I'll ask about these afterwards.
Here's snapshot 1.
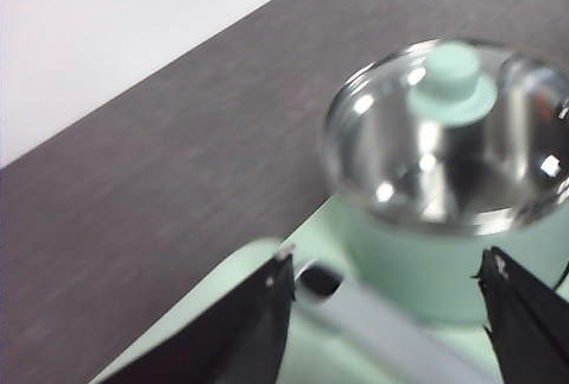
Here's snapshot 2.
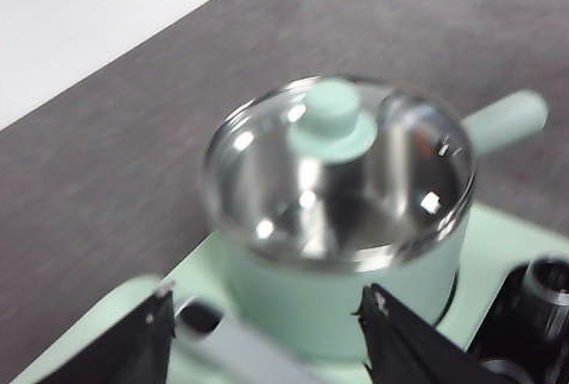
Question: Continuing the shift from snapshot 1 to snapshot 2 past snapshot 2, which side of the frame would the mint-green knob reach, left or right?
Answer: left

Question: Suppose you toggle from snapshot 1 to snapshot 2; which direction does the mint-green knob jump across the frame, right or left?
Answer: left

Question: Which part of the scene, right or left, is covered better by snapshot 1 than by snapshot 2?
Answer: left

